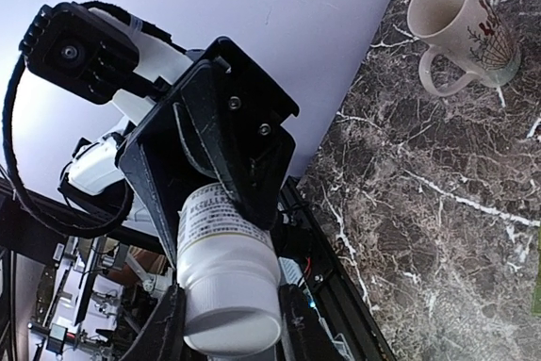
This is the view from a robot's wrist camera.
[request] Which way in the image should the gripper move, vertically, to back off from the white bottle seen at (228, 269)? Reply with up or down.
[reply] down
[request] Horizontally in the image, which side of the mug seen at (473, 35) is the gripper on?
[reply] left
[request] Judging by the photo, is the white ribbed cap seen at (233, 308) more to the left or more to the right than the mug seen at (473, 35)?
[reply] left
[request] I'm trying to figure out the layout here. Is the white bottle seen at (228, 269) on the left or the right of the mug seen at (473, 35) in the photo?
[reply] left
[request] Which vertical direction in the frame gets the mug seen at (473, 35) over to the white bottle seen at (228, 269)?
[reply] down
